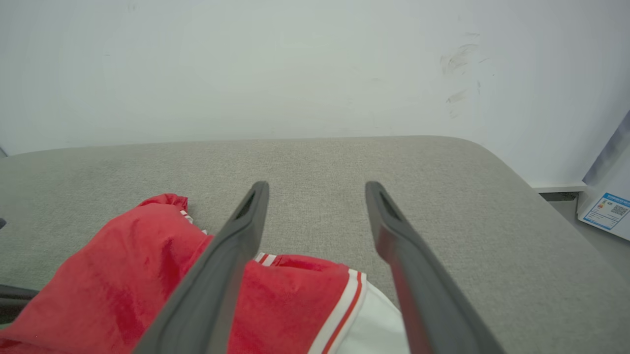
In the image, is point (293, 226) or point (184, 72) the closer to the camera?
point (293, 226)

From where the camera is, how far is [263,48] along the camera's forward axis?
0.55 metres

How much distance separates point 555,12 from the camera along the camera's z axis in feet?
1.63

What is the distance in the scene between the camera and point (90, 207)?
1.055ft

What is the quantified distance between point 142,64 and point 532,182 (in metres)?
1.17

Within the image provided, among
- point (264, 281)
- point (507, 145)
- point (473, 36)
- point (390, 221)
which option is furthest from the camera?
point (507, 145)

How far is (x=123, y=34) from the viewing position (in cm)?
53.8

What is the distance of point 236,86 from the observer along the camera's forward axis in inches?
23.64

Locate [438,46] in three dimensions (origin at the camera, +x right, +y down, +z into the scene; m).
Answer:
(0.285, -0.293, 0.542)

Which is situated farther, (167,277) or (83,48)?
(83,48)

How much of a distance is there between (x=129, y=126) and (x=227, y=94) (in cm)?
31.4

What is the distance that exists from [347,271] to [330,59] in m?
0.51

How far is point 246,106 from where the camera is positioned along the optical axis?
62.7cm

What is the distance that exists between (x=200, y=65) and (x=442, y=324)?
2.202 ft

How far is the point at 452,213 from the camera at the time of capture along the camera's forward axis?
298 millimetres

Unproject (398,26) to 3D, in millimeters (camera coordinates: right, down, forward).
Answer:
(187, -326, 523)

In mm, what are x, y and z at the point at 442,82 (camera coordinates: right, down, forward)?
(315, -225, 585)

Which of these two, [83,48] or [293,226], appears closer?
[293,226]

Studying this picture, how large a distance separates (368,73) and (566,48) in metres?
0.47

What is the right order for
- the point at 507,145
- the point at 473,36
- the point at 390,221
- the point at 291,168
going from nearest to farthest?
the point at 390,221 → the point at 291,168 → the point at 473,36 → the point at 507,145

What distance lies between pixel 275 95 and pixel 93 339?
0.56 metres

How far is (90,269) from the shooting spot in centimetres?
16.9

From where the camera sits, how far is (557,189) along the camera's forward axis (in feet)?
2.48
